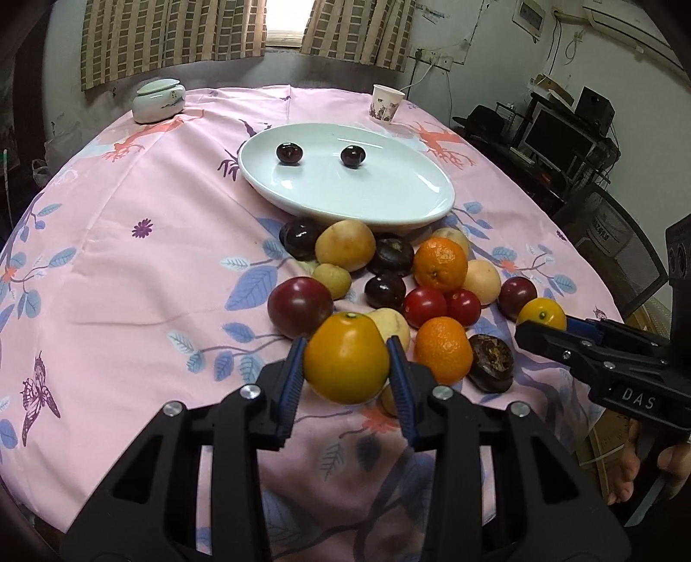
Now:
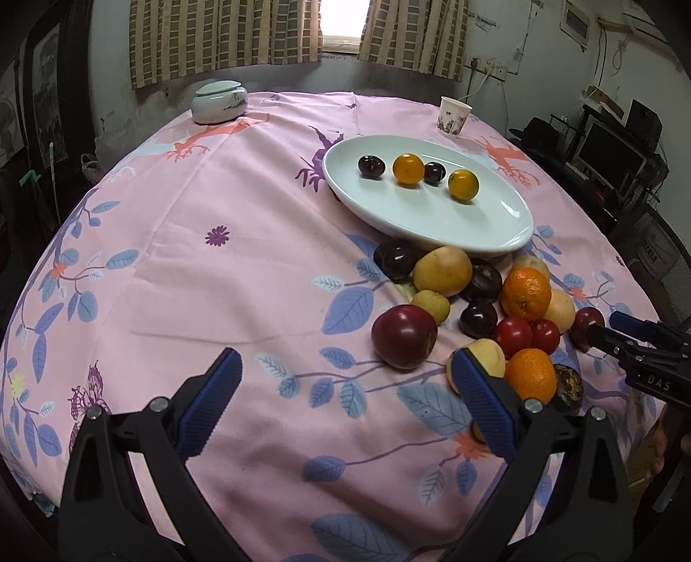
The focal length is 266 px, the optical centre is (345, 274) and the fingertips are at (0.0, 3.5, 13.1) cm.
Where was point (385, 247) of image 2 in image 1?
[288, 226]
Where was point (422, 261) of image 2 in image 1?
[321, 236]
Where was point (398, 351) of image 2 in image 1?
[291, 322]
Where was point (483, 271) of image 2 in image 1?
[392, 244]
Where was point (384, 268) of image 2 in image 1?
[287, 245]
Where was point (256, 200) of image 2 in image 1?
[179, 192]
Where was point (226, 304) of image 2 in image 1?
[145, 289]
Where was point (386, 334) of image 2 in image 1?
[279, 306]
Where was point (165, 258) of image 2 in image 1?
[97, 252]
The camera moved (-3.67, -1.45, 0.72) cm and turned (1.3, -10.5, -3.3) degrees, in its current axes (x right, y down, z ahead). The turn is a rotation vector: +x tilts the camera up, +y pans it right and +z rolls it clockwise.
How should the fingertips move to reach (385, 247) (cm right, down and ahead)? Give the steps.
In image 1: (288, 226)
Lens distortion: small
Without the rotation = (288, 226) rotated by (-1.3, 10.5, 3.3) degrees = (340, 231)
Disparity in x = 340 - 385 = -45 px
Pixels from centre = 340 - 345 = -5 px
Depth = (focal length * move right - pixels from centre * move ahead) / disparity = (266 * (-3.67) - (-5) * 0.72) / (-45) = (-976.22 - (-3.6)) / (-45) = -972.62 / (-45) = 21.6 cm
Right of the camera = (x - centre x) * depth / focal length = (385 - 345) * 21.6 / 266 = 3.2 cm
Down from the camera = (y - centre y) * depth / focal length = (247 - 274) * 21.6 / 266 = -2.2 cm
Offset = (right, down, depth) - fingertips = (3.2, -2.2, 21.6) - (0.0, 3.5, 13.1) = (3.2, -5.7, 8.5) cm
Would closing now pinch that exact spot? no
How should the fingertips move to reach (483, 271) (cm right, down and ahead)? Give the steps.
In image 1: (392, 244)
Lens distortion: too large to triangulate
Depth ~ 20.5 cm
Right of the camera ~ 11.8 cm
Down from the camera ~ -0.2 cm
Offset = (right, down, depth) - fingertips = (11.8, -0.2, 20.5) - (0.0, 3.5, 13.1) = (11.8, -3.7, 7.4) cm
Would closing now pinch that exact spot? no
